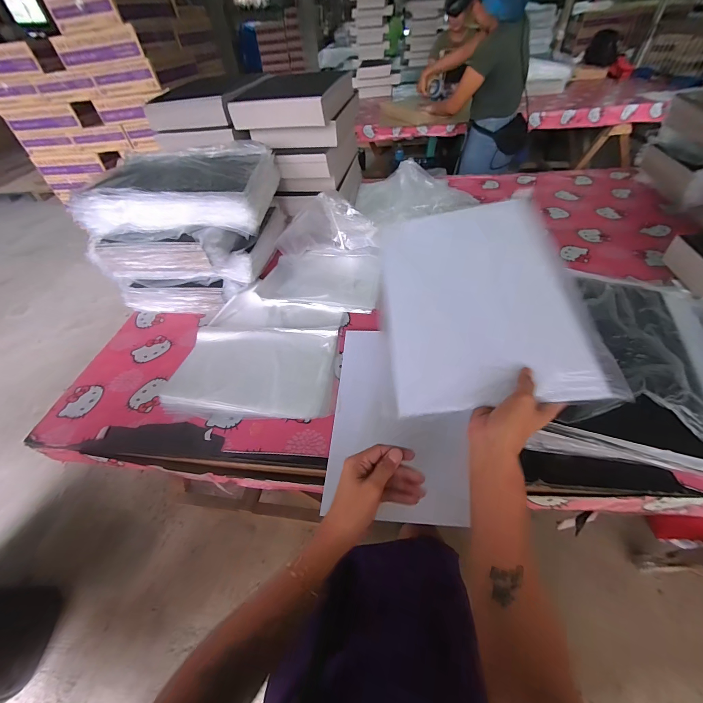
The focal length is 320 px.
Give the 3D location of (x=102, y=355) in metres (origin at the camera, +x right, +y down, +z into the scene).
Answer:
(-0.595, 0.011, 0.756)

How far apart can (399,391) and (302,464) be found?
22.5 cm

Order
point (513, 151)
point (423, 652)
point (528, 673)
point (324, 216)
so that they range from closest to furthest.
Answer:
1. point (528, 673)
2. point (423, 652)
3. point (324, 216)
4. point (513, 151)

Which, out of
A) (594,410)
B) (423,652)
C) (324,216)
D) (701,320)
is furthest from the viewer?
(324,216)

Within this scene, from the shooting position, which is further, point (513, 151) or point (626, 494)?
point (513, 151)

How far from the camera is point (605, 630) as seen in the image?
106.5cm

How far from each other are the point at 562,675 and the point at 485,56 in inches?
83.32

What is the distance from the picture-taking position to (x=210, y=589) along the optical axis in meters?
1.20

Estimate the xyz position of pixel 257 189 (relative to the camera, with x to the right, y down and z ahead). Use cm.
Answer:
(-21.7, -37.6, 73.2)

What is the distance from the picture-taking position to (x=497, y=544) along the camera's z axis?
329mm

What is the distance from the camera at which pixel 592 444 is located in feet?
1.43

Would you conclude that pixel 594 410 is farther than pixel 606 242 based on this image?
No

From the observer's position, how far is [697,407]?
40.6 cm

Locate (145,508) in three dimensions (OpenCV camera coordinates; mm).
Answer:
(-916, 697, 1408)

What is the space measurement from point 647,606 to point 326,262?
5.070 ft

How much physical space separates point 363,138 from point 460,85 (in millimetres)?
661

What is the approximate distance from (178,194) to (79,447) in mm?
540

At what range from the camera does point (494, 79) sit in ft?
5.02

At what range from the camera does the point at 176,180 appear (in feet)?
2.37

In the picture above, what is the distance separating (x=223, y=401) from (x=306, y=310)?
0.969 ft

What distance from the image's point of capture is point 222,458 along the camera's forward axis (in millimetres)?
540

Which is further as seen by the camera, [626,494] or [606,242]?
[606,242]

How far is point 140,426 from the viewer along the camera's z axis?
0.60 metres
